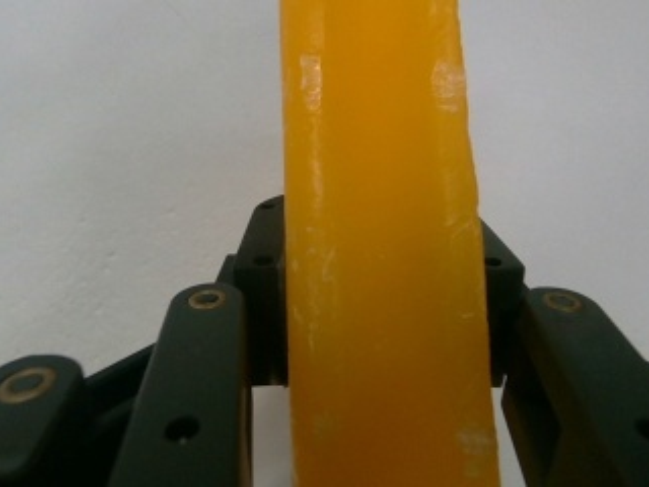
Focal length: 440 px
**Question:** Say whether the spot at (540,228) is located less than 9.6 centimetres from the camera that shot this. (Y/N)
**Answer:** N

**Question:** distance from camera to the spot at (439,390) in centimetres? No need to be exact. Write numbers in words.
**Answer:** Seven centimetres

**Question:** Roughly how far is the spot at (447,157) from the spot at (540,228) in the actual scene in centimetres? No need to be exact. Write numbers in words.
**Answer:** Ten centimetres

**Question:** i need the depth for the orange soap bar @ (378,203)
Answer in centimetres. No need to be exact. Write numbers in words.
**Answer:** Seven centimetres

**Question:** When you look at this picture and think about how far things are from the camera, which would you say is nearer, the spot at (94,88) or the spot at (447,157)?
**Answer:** The spot at (447,157)

